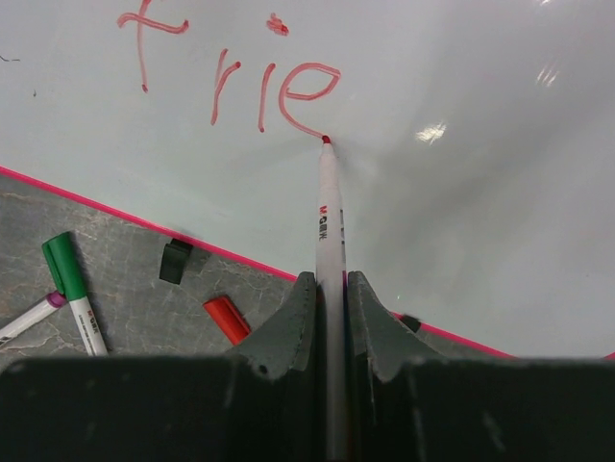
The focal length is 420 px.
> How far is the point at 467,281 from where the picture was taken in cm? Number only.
22.8
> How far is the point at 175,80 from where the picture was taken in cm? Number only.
18.0
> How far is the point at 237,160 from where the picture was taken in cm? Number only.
20.4
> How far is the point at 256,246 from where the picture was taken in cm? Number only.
24.9
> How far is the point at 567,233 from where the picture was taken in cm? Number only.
18.8
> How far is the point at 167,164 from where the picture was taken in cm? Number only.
21.7
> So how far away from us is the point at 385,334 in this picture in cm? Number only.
8.7
